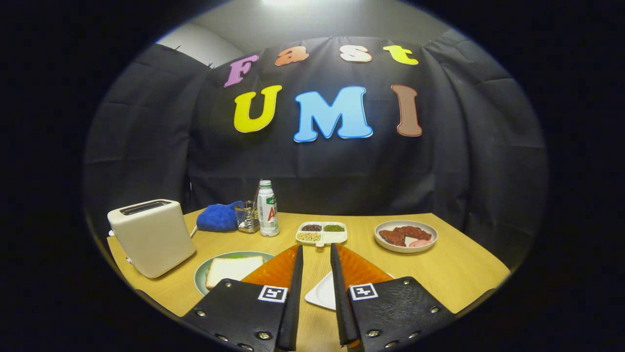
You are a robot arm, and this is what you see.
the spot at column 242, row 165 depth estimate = 0.790 meters
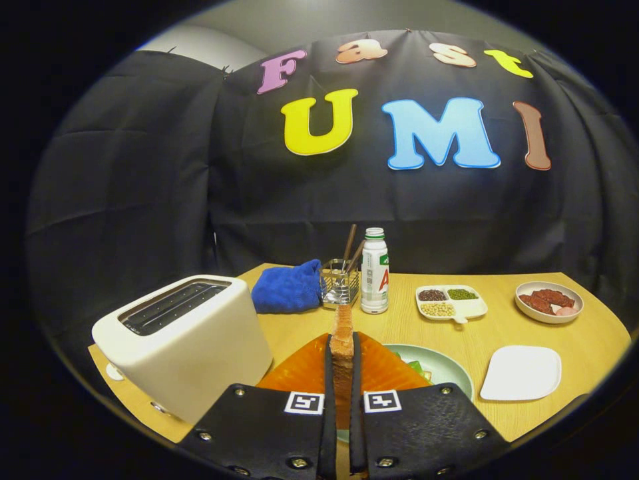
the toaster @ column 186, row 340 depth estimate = 0.148 meters
